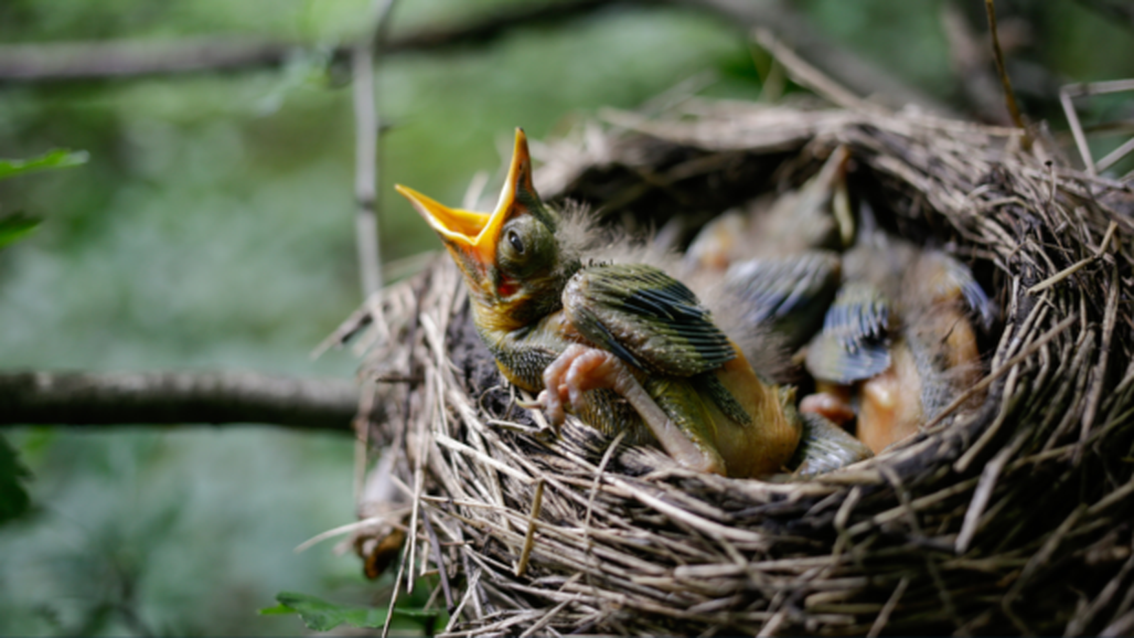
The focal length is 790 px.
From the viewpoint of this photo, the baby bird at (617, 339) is 11.3 cm away.
